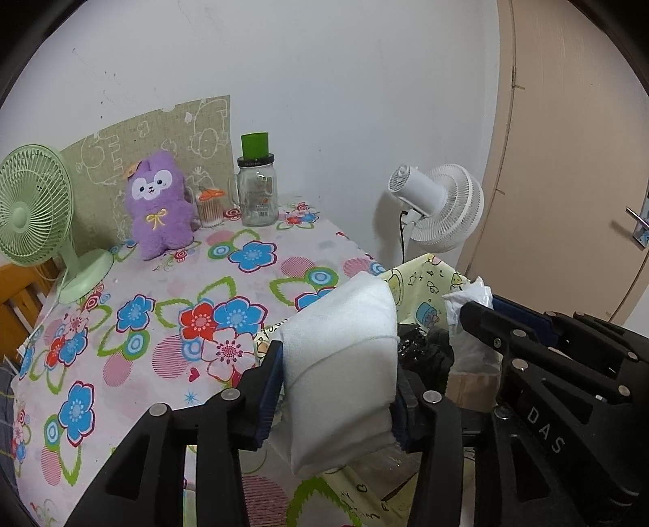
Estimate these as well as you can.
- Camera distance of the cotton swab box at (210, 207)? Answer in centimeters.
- about 46.8 cm
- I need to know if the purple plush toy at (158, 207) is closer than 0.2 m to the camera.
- no
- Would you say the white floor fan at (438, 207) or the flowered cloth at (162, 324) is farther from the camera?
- the white floor fan
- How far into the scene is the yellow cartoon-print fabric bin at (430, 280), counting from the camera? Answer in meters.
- about 0.249 m
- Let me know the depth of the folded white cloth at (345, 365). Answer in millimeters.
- about 90 mm
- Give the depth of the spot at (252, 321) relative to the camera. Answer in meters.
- about 0.298 m
